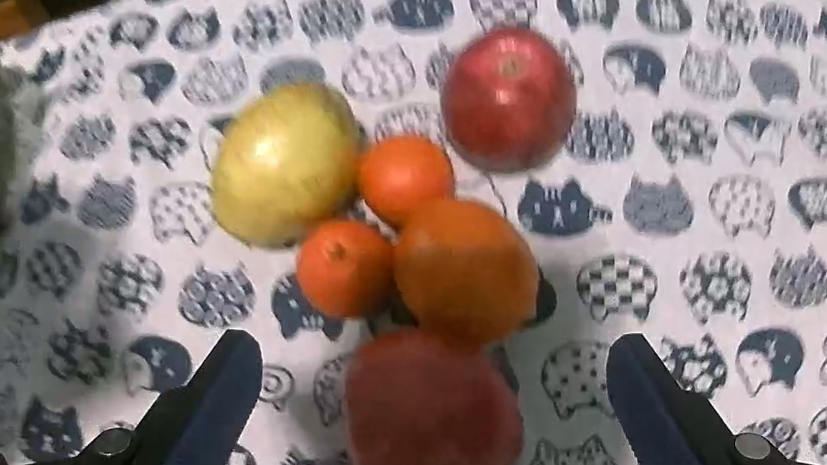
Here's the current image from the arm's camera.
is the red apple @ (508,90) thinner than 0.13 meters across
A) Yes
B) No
A
